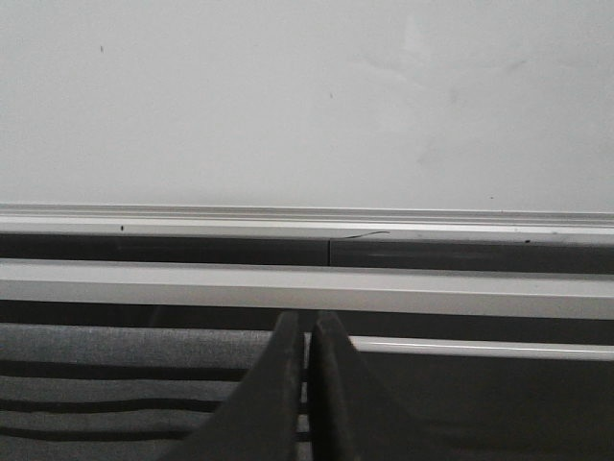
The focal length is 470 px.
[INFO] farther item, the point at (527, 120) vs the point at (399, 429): the point at (527, 120)
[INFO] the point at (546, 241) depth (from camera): 25.8 cm
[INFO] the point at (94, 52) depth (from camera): 22.0 cm
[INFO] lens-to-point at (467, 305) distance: 28.8 cm
